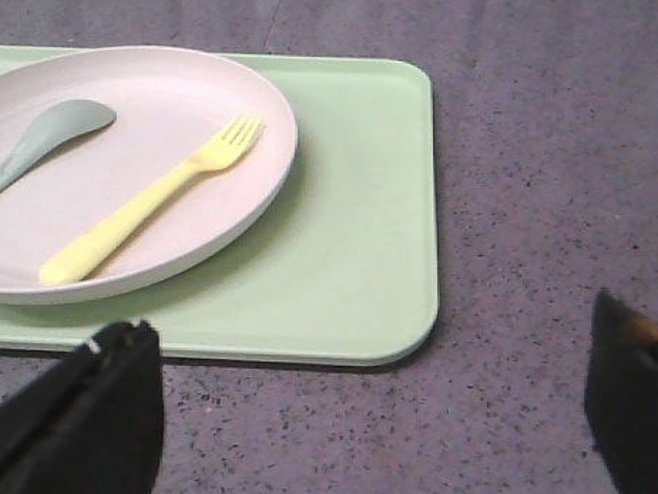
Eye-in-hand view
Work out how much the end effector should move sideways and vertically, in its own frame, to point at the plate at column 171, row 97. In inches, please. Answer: Left 5.2 in and down 1.9 in.
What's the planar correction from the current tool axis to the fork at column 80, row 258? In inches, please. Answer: Left 5.6 in and down 3.7 in.
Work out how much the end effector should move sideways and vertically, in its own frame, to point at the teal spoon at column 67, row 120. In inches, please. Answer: Left 7.3 in and down 2.0 in.
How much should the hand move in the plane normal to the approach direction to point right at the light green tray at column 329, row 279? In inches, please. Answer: Left 0.7 in and down 4.1 in.
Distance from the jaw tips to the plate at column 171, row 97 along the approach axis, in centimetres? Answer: ~36.7 cm.
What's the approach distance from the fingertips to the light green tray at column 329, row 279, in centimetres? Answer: ~21.6 cm.
